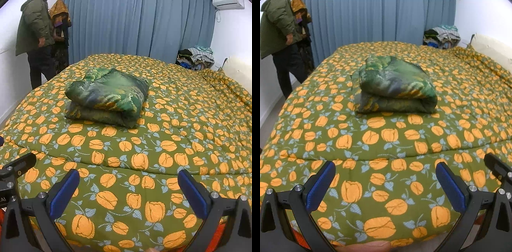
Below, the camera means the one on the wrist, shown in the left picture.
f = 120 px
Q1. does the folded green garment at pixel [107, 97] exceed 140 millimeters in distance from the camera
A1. Yep

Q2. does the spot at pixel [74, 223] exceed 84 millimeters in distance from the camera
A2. Yep

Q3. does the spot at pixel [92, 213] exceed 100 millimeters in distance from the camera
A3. Yep

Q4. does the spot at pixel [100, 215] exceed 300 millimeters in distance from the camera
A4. Nope

